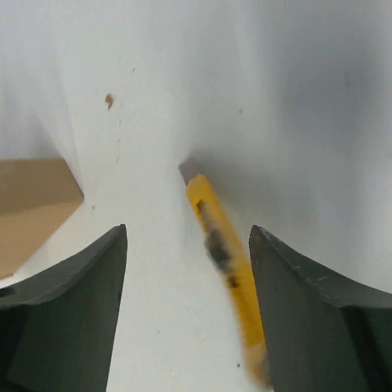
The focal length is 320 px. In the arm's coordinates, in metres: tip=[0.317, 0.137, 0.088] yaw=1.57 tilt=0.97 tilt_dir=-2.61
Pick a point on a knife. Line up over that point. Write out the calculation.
Knife: pixel (225, 261)
Spot straight below the gripper: (254, 210)
Gap right in the picture ≈ -0.011 m
Gap up in the picture ≈ -0.032 m
Picture right, in the arm's axes = (cos(yaw), sin(yaw)) = (cos(1.57), sin(1.57)) = (0.001, 1.000)
Picture up, in the arm's axes = (-sin(yaw), cos(yaw)) = (-1.000, 0.001)
Move = gap right * picture right + gap up * picture up = -0.011 * (0.001, 1.000) + (-0.032) * (-1.000, 0.001) = (0.032, -0.011) m
Goal = tip + move = (0.317, 0.137) + (0.032, -0.011) = (0.349, 0.126) m
Length of the move = sqrt(0.032^2 + (-0.011)^2) = 0.034 m
Lined up to begin with (within 0.02 m)? 0.034 >= 0.02, so no
